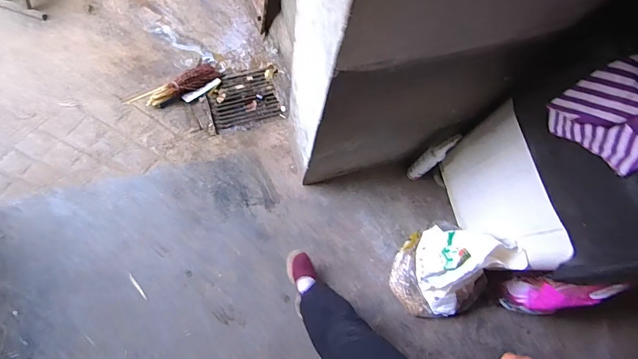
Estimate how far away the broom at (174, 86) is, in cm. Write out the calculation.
Endpoints: (128, 103), (209, 63)
Actual span ≈ 39.9 cm
Apparent span = √((209 − 128)² + (103 − 63)²) = 90 px
Focal length ≈ 370 px
Distance from the camera = focal length × actual span / apparent span = 370 × 39.9 / 90 = 164.0 cm
